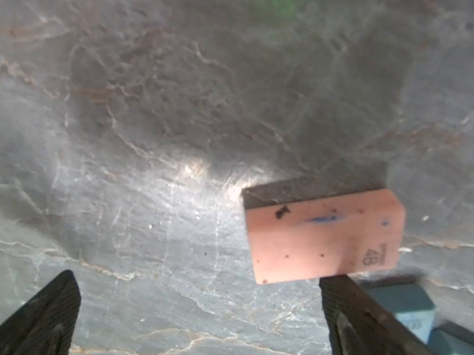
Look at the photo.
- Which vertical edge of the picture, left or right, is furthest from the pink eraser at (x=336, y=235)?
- Left.
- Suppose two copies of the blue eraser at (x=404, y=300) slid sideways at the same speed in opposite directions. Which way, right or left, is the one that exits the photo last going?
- Left.
